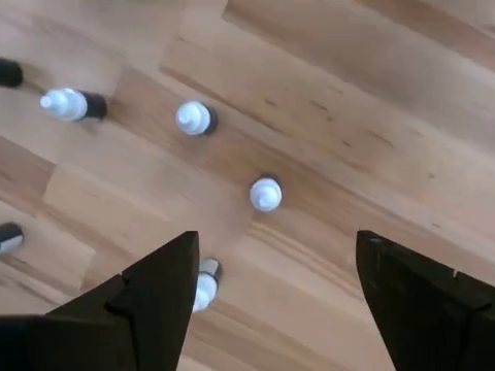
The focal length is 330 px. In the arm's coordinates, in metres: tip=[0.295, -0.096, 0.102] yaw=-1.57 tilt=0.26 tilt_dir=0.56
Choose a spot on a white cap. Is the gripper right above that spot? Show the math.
White cap: at (266, 189)
Going straight down, the gripper lands at: (289, 193)
Offset right in the image ≈ -0.012 m
Offset up in the image ≈ 0.007 m
Image right, in the arm's axes = (cos(yaw), sin(yaw)) = (cos(-1.57), sin(-1.57)) = (0.001, -1.000)
Image up, in the arm's axes = (-sin(yaw), cos(yaw)) = (1.000, 0.001)
Move = offset right × image right + offset up × image up = -0.012 × (0.001, -1.000) + 0.007 × (1.000, 0.001) = (0.007, 0.012) m
Target = tip + move = (0.295, -0.096) + (0.007, 0.012) = (0.302, -0.084) m
Length of the move = √(0.007² + 0.012²) = 0.014 m
Lined up (within 0.02 m)? 0.014 < 0.02, so yes
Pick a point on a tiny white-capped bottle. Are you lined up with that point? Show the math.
Tiny white-capped bottle: at (73, 104)
Going straight down, the gripper lands at: (289, 193)
Offset right in the image ≈ -0.120 m
Offset up in the image ≈ 0.053 m
Image right, in the arm's axes = (cos(yaw), sin(yaw)) = (cos(-1.57), sin(-1.57)) = (0.001, -1.000)
Image up, in the arm's axes = (-sin(yaw), cos(yaw)) = (1.000, 0.001)
Move = offset right × image right + offset up × image up = -0.120 × (0.001, -1.000) + 0.053 × (1.000, 0.001) = (0.053, 0.120) m
Target = tip + move = (0.295, -0.096) + (0.053, 0.120) = (0.348, 0.024) m
Length of the move = √(0.053² + 0.120²) = 0.131 m
Lined up (within 0.02 m)? 0.131 ≥ 0.02, so no
